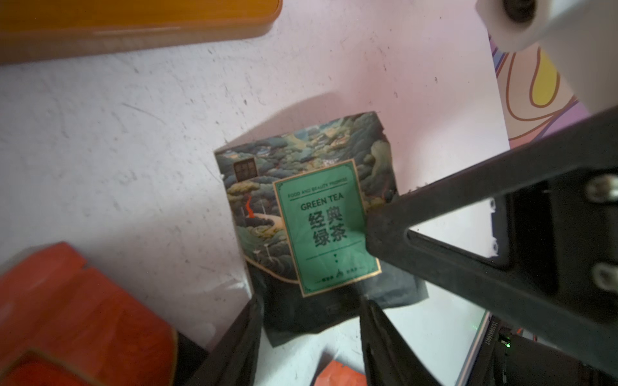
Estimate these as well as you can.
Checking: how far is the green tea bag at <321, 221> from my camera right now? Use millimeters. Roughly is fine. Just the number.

98

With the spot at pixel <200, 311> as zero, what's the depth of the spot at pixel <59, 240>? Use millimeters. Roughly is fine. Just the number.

-21

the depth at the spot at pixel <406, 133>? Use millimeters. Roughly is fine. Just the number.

173

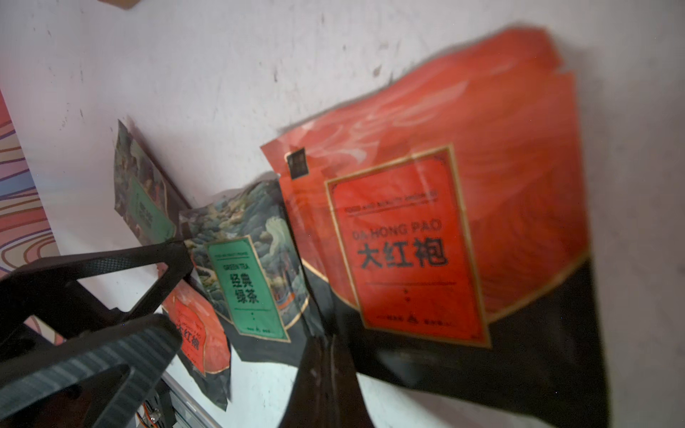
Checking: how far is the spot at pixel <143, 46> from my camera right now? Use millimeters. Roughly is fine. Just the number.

122

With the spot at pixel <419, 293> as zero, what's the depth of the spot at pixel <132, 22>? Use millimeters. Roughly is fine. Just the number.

52

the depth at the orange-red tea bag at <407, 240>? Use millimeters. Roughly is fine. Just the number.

68

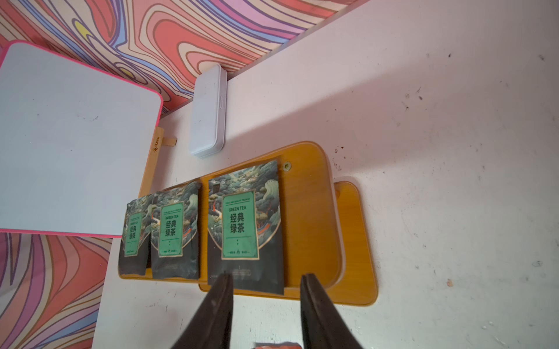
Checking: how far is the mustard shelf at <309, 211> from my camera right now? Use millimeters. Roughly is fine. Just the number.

137

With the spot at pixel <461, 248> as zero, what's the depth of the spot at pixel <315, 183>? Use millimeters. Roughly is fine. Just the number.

-54

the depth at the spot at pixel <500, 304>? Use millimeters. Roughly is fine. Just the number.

172

